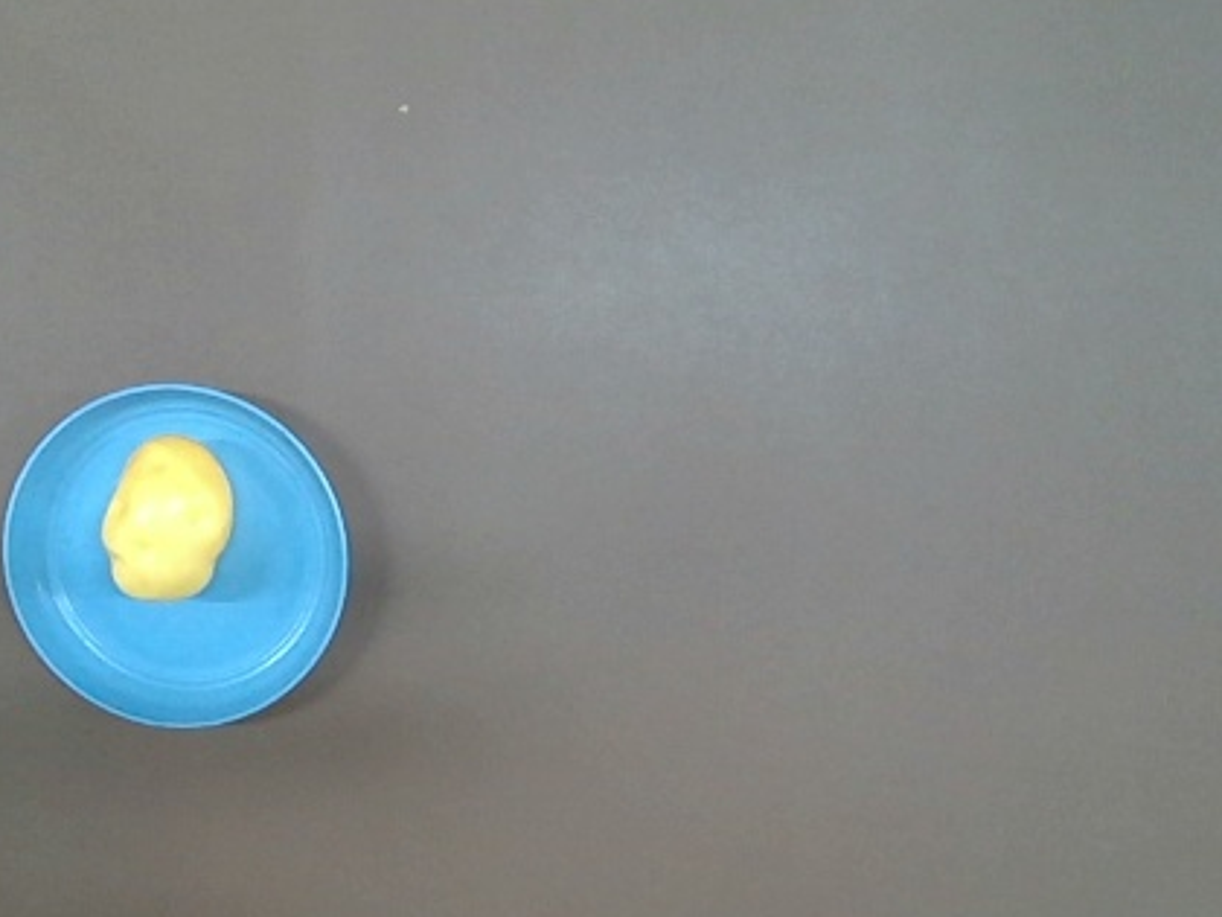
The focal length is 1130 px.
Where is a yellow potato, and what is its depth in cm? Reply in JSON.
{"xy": [167, 531], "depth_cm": 61.0}
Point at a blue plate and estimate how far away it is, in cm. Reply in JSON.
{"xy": [210, 659], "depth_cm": 66.7}
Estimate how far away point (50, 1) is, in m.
0.613
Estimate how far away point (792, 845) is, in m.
0.683
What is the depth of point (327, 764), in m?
0.681
